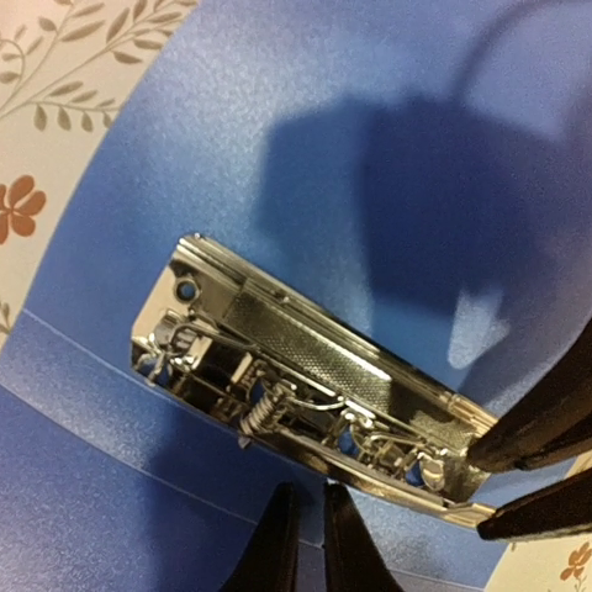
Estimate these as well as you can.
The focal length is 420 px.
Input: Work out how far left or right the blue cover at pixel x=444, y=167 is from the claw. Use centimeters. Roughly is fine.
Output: 4 right
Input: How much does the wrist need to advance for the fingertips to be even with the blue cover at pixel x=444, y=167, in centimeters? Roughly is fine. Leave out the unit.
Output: 5
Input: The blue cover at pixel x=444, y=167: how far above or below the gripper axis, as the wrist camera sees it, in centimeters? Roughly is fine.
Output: 7 up
